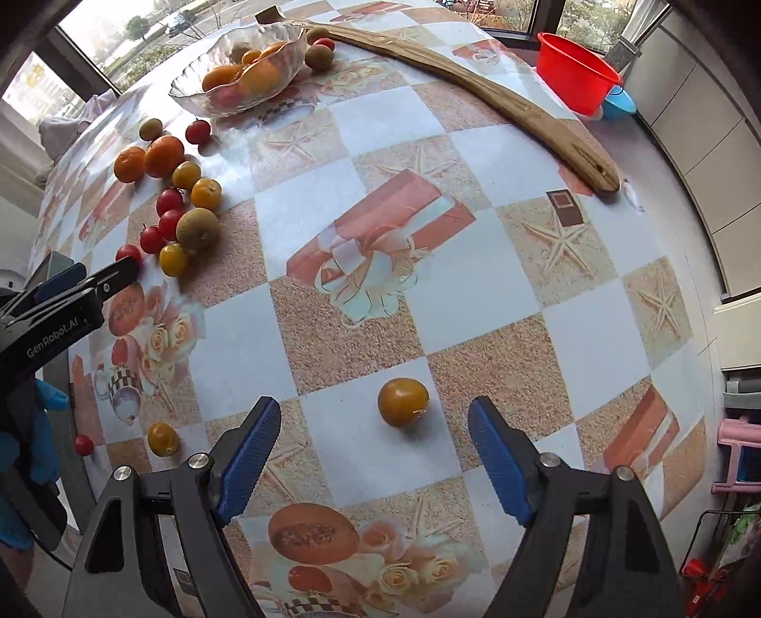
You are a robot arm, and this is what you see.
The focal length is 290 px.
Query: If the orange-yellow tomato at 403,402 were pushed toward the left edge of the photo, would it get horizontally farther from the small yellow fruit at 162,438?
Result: no
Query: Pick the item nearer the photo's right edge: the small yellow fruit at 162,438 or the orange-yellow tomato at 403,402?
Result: the orange-yellow tomato
